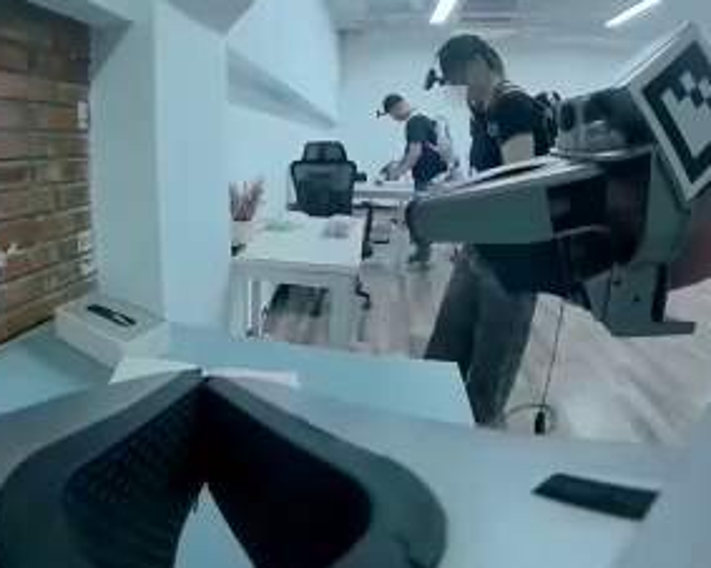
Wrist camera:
what depth is the surface at <546, 18> at
Report lengths in centimetres.
Answer:
About 455 centimetres
what depth is the surface at <385, 66> at
Report lengths in centimetres.
Answer:
About 459 centimetres
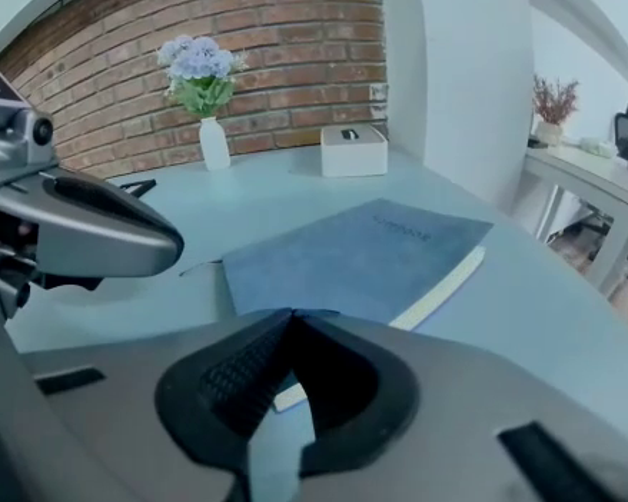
what depth is the surface at <103, 186> at
Report lengths in centimetres.
Answer:
About 10 centimetres
what depth is the surface at <213, 219> at
Report lengths in centimetres.
Answer:
About 28 centimetres
